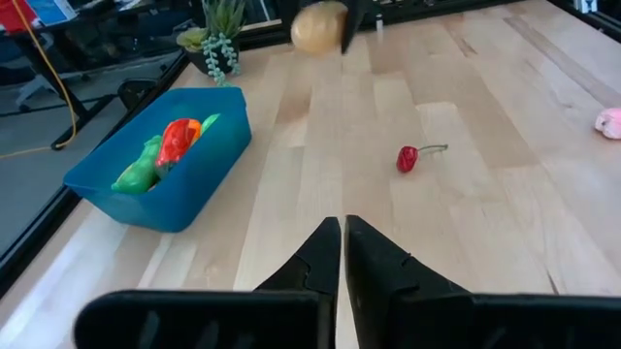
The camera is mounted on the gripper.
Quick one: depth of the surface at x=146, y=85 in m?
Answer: Approx. 0.574 metres
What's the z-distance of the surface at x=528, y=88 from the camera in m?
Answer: Approx. 0.384 metres
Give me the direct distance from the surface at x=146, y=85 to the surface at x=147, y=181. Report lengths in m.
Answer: Approx. 0.333 metres
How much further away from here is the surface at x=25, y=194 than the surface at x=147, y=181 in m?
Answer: Approx. 1.613 metres
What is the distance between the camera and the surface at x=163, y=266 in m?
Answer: Approx. 0.292 metres
